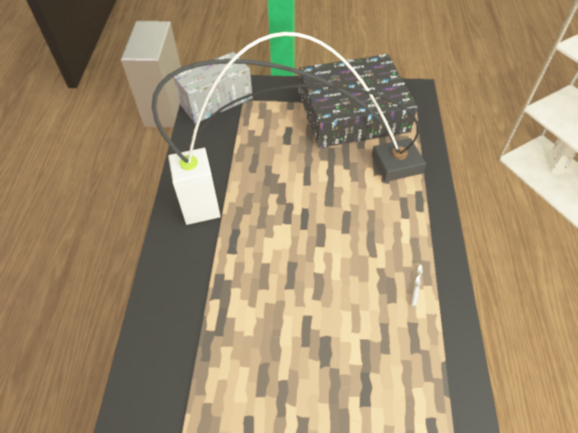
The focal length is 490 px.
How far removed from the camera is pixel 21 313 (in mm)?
1505

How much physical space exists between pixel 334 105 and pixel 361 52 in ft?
4.800

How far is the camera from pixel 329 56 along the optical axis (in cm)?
221.5

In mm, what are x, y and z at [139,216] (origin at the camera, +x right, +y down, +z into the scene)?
(-521, -2, 1713)

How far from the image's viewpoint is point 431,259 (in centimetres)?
77.5

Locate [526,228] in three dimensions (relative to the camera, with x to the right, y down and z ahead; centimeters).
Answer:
(80.2, 4.1, 166.3)

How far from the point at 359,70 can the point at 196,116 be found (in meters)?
0.327

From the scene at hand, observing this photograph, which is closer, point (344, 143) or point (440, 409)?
point (440, 409)

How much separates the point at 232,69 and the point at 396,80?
1.026 feet

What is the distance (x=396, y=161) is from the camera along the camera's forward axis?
856 mm

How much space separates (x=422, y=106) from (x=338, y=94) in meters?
0.191

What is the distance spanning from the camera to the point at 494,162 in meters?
1.835

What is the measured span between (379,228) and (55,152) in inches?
60.18

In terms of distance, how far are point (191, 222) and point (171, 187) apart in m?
0.094

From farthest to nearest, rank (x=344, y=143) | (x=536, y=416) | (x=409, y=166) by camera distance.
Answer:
(x=536, y=416) > (x=344, y=143) > (x=409, y=166)

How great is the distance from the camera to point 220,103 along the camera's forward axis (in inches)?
37.91

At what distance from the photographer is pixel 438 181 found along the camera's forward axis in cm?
87.0

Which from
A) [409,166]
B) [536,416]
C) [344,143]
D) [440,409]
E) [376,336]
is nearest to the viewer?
[440,409]

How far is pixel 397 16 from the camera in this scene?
2386 mm

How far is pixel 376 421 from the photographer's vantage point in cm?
63.6

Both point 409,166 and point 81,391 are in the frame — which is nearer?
point 409,166

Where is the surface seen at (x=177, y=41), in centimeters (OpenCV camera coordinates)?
(-52.0, -82.0, 229.4)

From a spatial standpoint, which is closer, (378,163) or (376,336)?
(376,336)
